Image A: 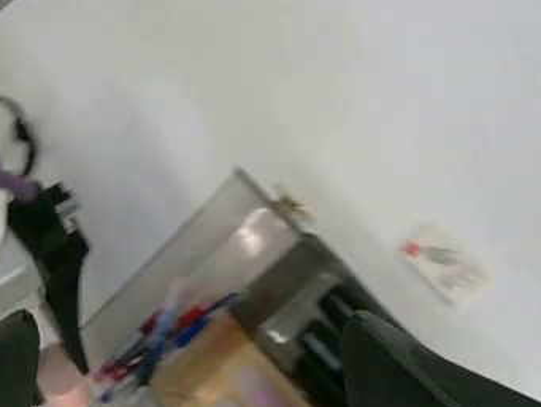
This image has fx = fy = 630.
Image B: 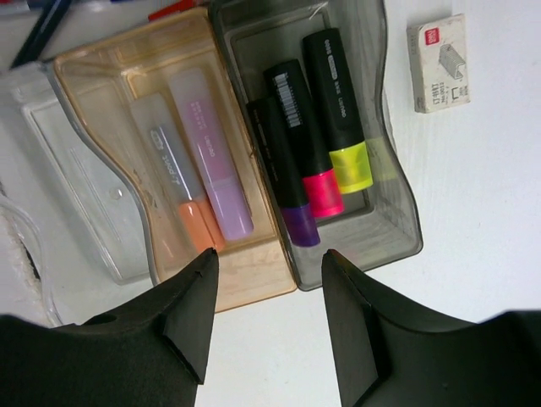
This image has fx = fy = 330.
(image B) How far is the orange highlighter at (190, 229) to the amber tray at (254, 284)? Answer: Taking depth into account, the orange highlighter at (190, 229) and the amber tray at (254, 284) are 6 centimeters apart.
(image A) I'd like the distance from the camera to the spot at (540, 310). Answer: Looking through the camera, the spot at (540, 310) is about 43 centimeters away.
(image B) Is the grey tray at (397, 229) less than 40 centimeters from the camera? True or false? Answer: true
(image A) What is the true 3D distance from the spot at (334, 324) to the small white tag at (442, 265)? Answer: The spot at (334, 324) and the small white tag at (442, 265) are 9 centimeters apart.
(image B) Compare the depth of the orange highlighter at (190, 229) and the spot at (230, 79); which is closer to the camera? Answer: Comparing the orange highlighter at (190, 229) with the spot at (230, 79), the nearer to the camera is the spot at (230, 79).
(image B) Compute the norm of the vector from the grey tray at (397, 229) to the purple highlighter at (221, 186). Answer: Going straight from the grey tray at (397, 229) to the purple highlighter at (221, 186) covers 12 centimeters.
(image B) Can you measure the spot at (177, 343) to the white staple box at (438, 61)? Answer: The actual distance between the spot at (177, 343) and the white staple box at (438, 61) is close to 22 centimeters.
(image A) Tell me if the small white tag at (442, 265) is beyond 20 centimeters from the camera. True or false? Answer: true
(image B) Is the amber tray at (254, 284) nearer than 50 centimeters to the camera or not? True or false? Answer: true
